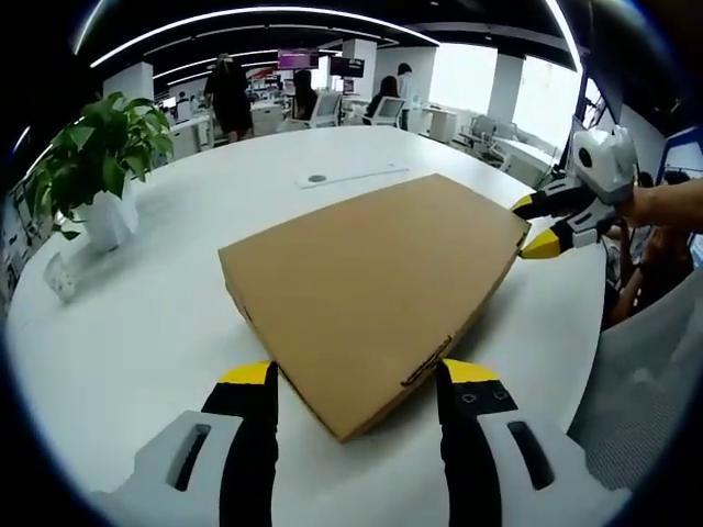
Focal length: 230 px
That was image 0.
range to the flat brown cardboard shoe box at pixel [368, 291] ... 13.6 centimetres
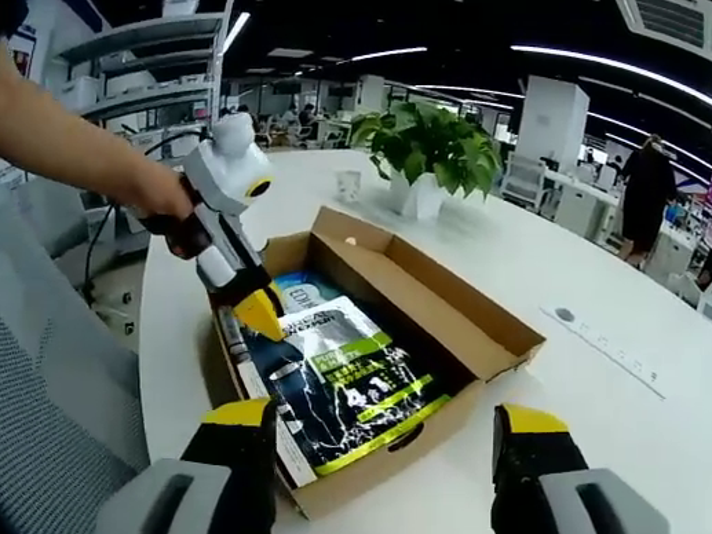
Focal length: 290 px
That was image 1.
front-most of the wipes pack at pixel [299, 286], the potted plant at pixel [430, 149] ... the wipes pack
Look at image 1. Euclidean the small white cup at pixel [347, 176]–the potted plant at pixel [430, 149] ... 26.1 centimetres
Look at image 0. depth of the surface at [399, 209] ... 20.5 centimetres
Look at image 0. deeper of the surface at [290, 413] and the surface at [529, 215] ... the surface at [529, 215]
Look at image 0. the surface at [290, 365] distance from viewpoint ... 10.1 centimetres
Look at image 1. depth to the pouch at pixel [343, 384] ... 20.9 centimetres
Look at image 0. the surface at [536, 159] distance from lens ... 150.4 centimetres
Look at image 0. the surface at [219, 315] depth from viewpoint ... 21.7 centimetres
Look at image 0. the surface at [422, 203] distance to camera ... 21.6 centimetres
